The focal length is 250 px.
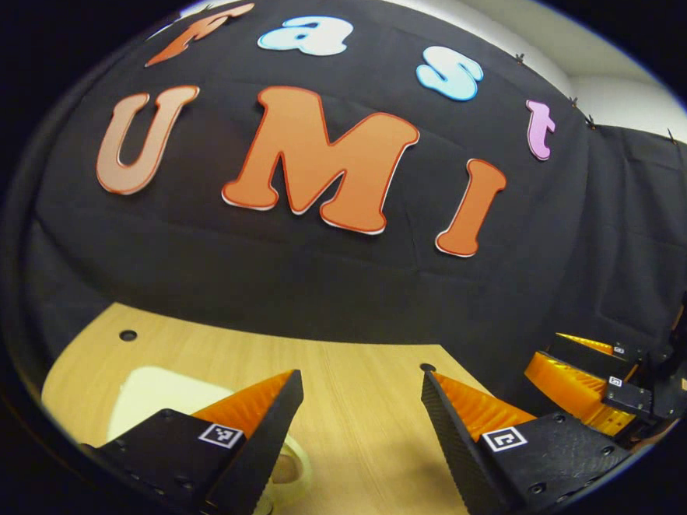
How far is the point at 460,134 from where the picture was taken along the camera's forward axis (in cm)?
54.6

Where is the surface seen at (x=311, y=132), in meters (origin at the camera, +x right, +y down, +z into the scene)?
(-0.075, -0.309, 0.477)

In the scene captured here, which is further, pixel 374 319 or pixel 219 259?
pixel 374 319

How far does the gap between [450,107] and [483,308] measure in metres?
0.770

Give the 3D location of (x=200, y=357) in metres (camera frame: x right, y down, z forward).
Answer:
(-0.387, 0.291, 0.531)

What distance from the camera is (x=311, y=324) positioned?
26.81 inches

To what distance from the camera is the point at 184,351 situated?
1.740 ft

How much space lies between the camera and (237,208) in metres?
0.518

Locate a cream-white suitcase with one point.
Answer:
(157, 393)

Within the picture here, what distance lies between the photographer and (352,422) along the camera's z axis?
425mm

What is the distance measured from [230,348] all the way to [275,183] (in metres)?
0.508

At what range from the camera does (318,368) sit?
60.2 cm

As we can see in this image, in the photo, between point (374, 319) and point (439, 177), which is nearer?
point (439, 177)

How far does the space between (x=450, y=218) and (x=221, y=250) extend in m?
0.600

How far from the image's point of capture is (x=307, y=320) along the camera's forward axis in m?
0.674

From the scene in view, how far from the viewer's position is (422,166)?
1.834 feet

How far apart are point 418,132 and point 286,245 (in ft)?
1.470
